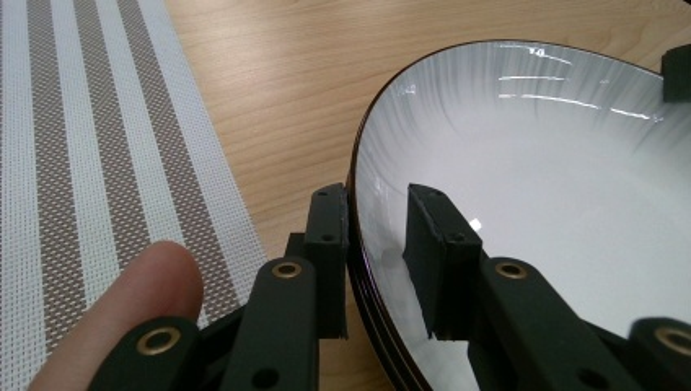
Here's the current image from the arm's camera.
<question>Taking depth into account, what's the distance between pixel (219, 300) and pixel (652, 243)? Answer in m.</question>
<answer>0.184 meters</answer>
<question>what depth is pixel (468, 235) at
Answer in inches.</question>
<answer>2.9 inches</answer>
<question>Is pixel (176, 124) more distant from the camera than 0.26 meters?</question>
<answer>no</answer>
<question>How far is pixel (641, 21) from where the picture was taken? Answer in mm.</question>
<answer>334 millimeters</answer>
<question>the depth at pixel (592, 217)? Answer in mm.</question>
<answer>163 millimeters</answer>
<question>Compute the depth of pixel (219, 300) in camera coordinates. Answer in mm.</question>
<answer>119 millimeters</answer>
